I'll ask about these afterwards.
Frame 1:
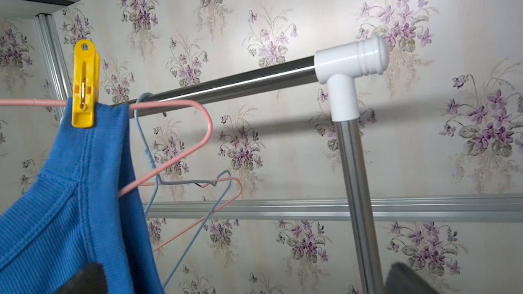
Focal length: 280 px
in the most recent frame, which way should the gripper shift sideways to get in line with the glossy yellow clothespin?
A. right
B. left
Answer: B
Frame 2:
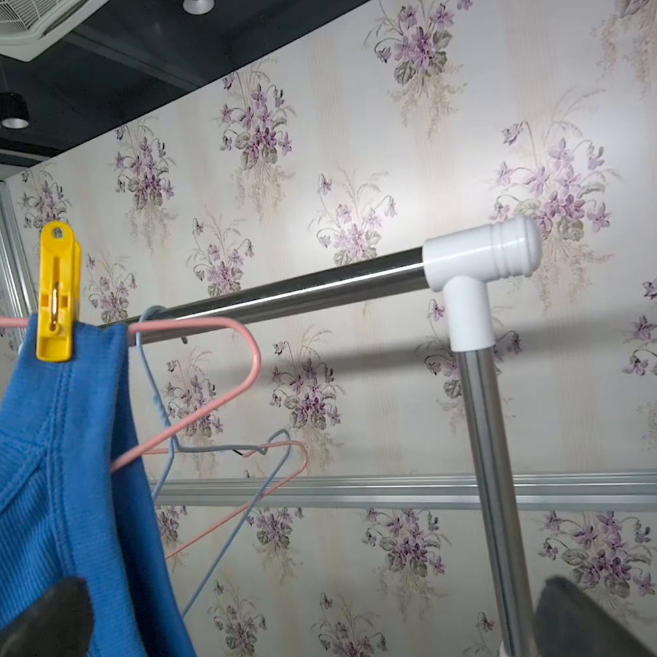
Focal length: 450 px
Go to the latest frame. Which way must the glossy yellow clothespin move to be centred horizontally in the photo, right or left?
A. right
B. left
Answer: A
